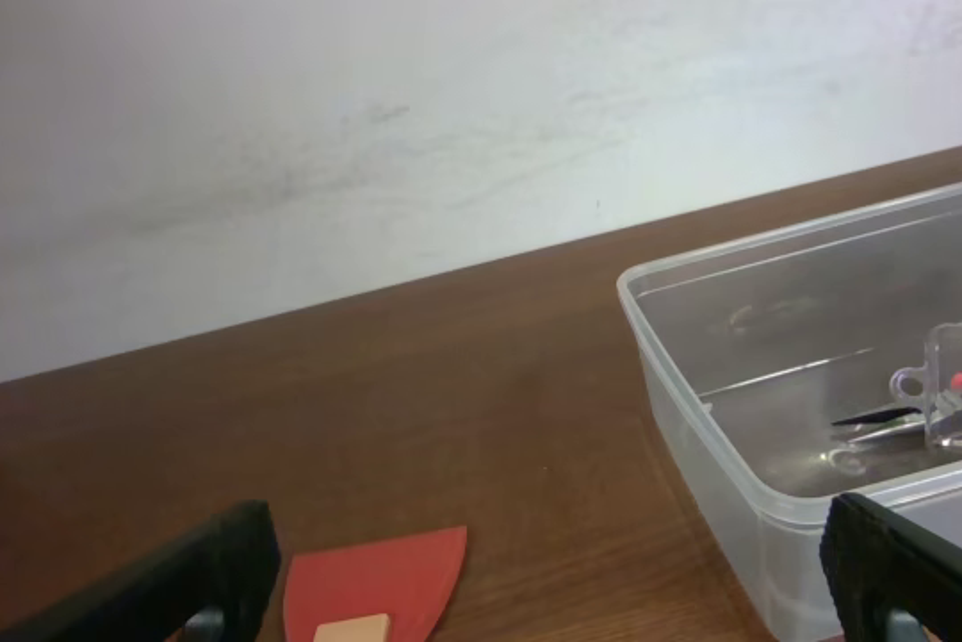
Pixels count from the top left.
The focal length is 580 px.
L/R of the orange scraper seen at (x=392, y=576) w.r.t. gripper	left
EE-frame vertical error the orange scraper seen at (x=392, y=576)	down by 171 mm
jaw tips to the orange scraper seen at (x=392, y=576) forward along the gripper's axis	134 mm
